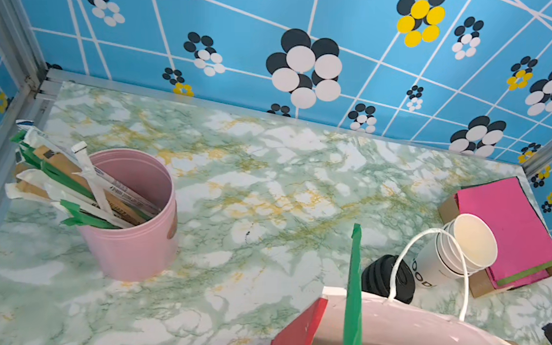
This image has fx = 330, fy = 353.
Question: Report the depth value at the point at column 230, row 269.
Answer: 54.5 cm

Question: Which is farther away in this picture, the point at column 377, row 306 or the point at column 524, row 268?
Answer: the point at column 524, row 268

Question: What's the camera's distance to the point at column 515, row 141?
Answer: 80.2 cm

